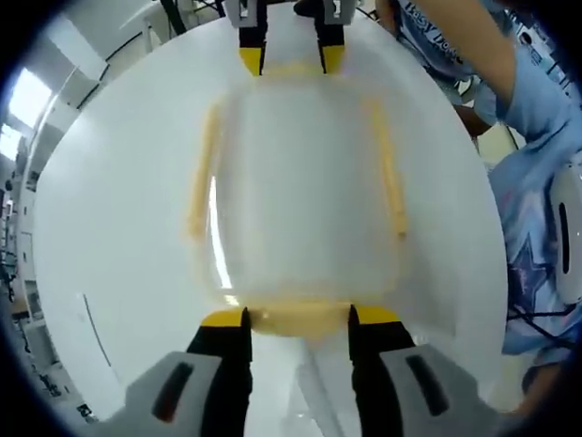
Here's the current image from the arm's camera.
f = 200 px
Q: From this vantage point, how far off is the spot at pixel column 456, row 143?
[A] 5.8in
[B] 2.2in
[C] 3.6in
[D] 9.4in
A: A
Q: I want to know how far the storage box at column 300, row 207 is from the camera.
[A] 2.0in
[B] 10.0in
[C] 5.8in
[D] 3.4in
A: C
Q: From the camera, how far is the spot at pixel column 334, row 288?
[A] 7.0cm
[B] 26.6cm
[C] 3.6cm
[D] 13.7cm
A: D
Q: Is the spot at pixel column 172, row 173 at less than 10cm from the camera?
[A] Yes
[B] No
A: B
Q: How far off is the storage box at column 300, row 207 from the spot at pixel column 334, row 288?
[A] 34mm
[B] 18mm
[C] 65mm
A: C
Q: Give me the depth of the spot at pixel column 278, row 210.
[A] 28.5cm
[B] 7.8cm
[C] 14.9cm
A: C
